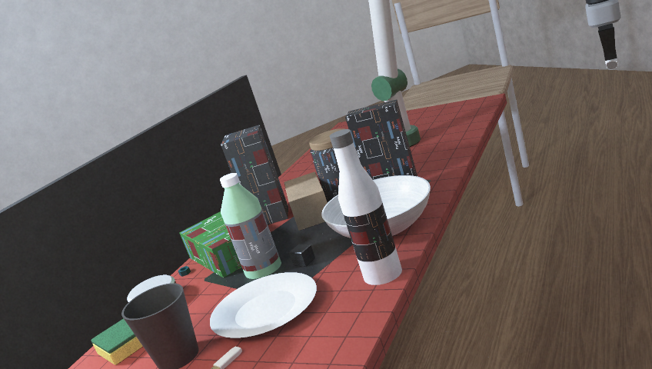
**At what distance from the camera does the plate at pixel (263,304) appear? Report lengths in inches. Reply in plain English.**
I'd estimate 37.3 inches.

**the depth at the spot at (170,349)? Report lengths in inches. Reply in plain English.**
33.2 inches from the camera.

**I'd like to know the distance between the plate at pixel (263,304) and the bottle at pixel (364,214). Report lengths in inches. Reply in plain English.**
Just about 8.8 inches.

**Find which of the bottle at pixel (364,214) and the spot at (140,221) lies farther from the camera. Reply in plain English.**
The spot at (140,221), it's more distant.

